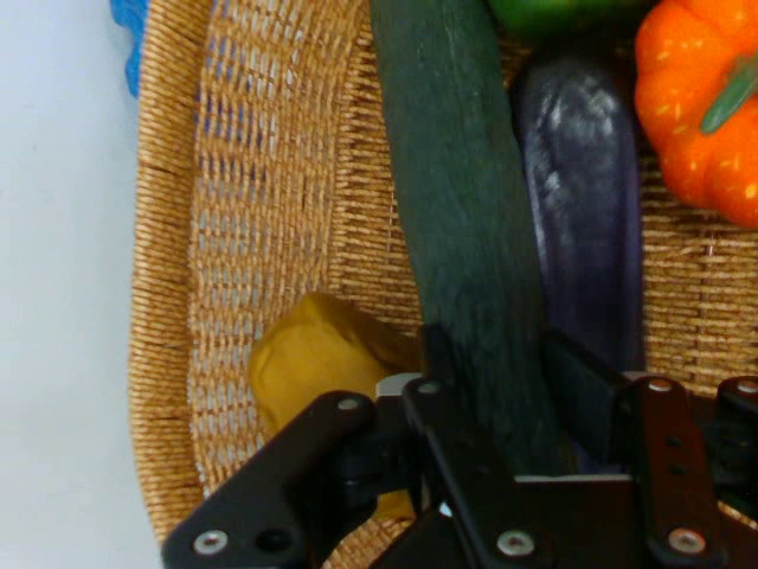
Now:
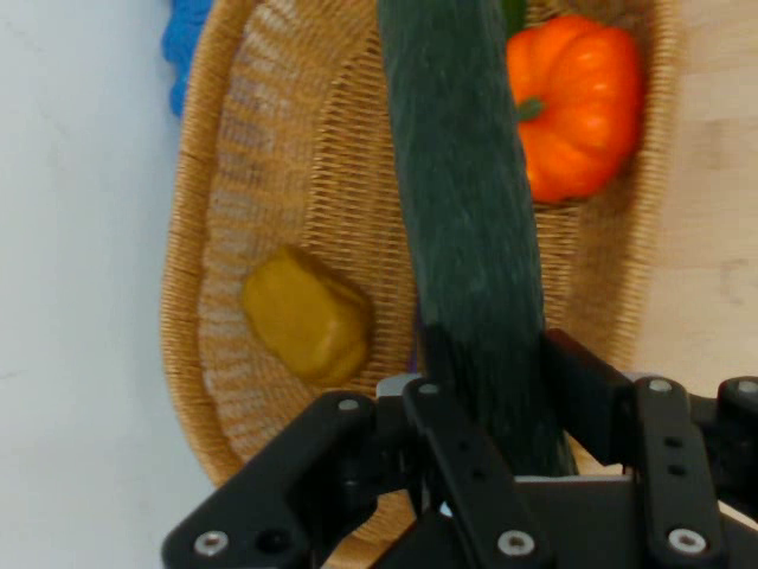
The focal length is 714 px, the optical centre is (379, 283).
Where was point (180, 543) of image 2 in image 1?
on the gripper
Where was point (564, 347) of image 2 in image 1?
on the gripper
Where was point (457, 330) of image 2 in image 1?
moved
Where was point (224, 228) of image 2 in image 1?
[216, 270]
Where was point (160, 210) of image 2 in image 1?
[125, 229]
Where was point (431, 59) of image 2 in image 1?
moved
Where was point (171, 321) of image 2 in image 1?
[147, 424]
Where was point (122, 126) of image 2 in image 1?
[63, 117]
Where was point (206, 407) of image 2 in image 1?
hidden
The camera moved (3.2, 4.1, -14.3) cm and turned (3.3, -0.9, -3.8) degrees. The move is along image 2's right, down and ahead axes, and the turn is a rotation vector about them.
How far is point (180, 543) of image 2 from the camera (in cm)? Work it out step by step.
Same point in image 1: it moves with the camera, so can't triangulate
Depth ≈ 10.2 cm
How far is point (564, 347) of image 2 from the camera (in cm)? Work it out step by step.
Same point in image 1: it moves with the camera, so can't triangulate
Depth ≈ 17.5 cm
